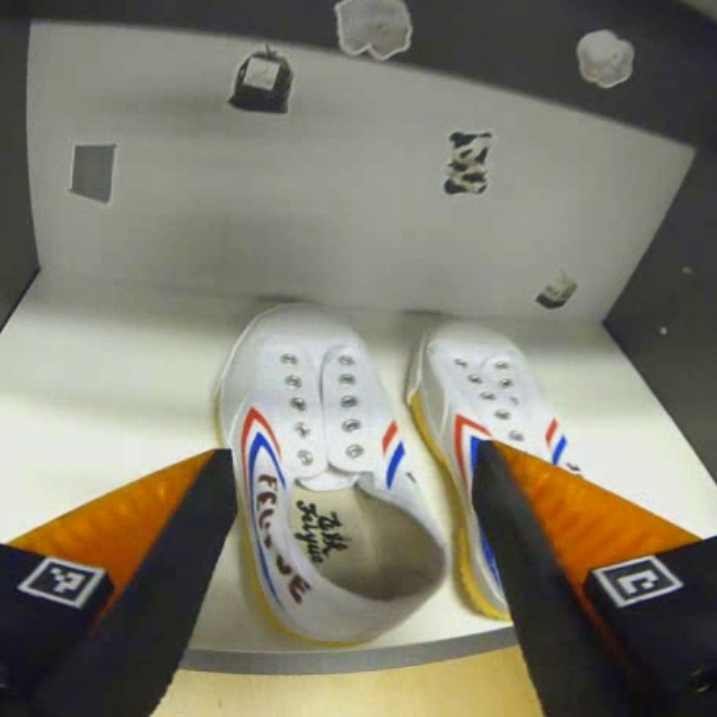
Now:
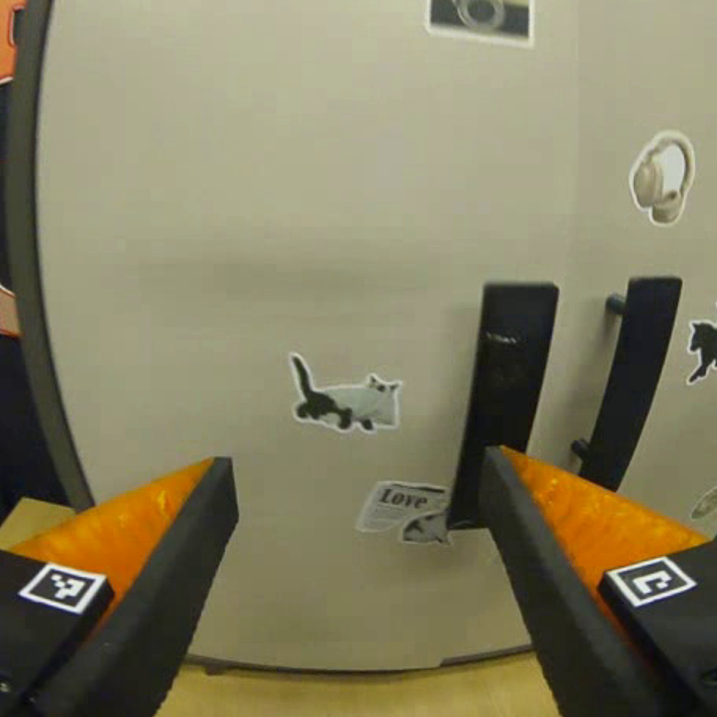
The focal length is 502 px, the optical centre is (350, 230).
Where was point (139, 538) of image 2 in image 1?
on the gripper
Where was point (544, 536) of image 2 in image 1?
on the gripper
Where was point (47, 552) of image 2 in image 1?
on the gripper
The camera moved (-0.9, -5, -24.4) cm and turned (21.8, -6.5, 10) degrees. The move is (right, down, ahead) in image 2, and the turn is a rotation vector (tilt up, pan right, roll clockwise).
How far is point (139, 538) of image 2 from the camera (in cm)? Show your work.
Match in image 1: it moves with the camera, so can't triangulate
Estimated depth ≈ 8.9 cm
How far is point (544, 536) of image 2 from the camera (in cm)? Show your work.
Match in image 1: it moves with the camera, so can't triangulate
Estimated depth ≈ 9.0 cm
